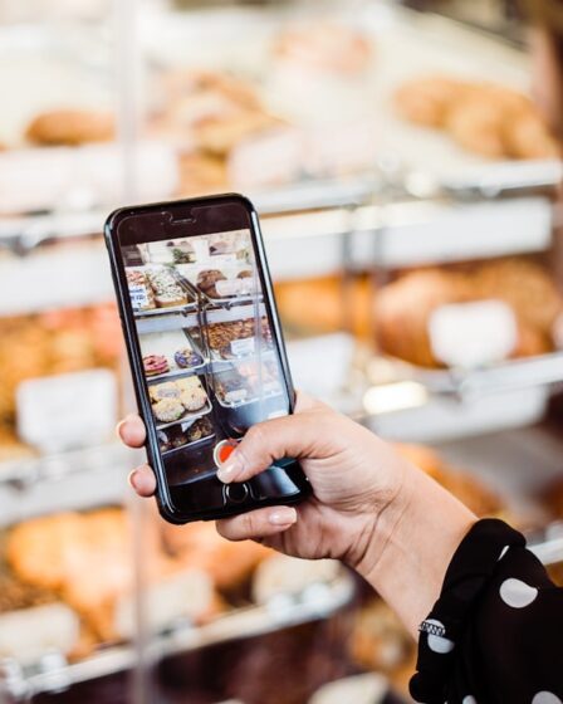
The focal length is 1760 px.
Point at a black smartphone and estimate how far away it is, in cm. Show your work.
Position in the image: (202, 348)
Edge pixels: (180, 203), (228, 514)
Span in pixels = √((228 − 180)² + (514 − 203)²) = 315 px
Physical span ≈ 13.4 cm
Distance = focal length × physical span ÷ span in pixels = 1760 × 13.4 ÷ 315 = 74.9 cm
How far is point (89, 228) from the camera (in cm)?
100.0
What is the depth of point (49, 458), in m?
1.032
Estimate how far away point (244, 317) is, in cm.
75.7
